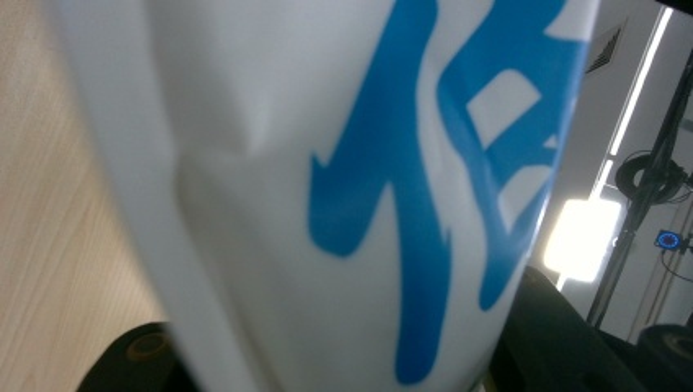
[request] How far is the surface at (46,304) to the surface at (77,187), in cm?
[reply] 6.4
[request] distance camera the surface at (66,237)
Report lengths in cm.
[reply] 18.1
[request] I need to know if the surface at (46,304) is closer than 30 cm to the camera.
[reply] Yep.
